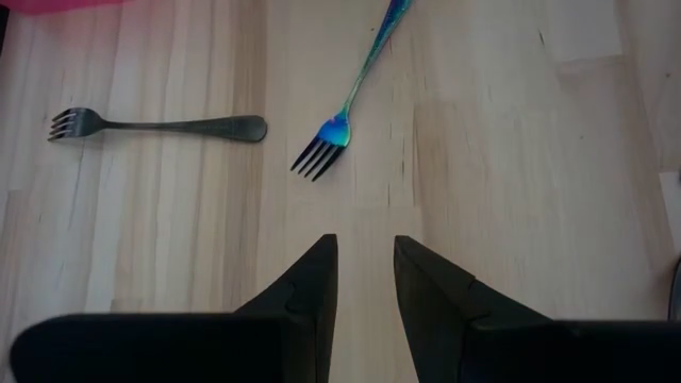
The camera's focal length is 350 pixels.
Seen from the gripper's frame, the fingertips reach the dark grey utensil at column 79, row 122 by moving 22.6 centimeters left, 1.6 centimeters up and 18.5 centimeters forward.
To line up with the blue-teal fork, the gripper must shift left.
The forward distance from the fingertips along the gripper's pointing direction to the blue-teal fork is 14.4 centimeters.
